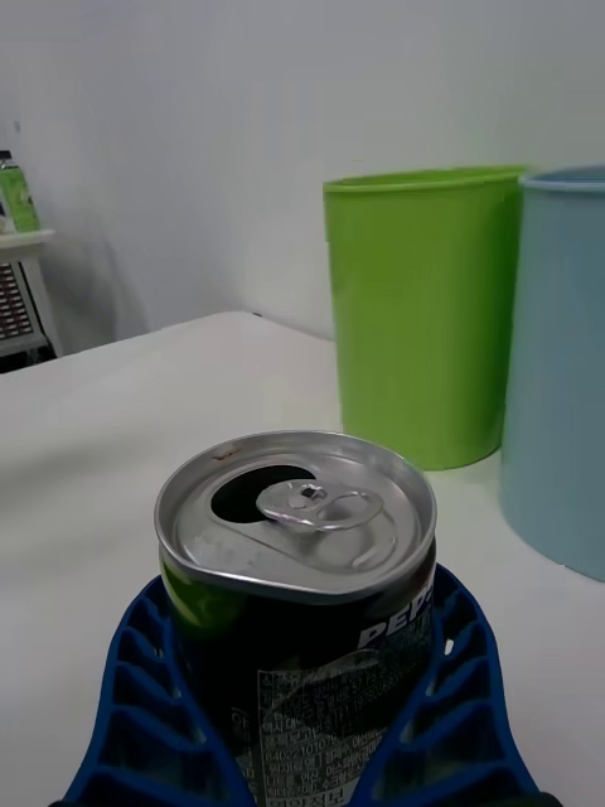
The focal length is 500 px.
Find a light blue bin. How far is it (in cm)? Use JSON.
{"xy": [553, 447], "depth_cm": 28.8}
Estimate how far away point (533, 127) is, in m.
0.394
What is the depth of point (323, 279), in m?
0.687
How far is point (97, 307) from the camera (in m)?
1.760
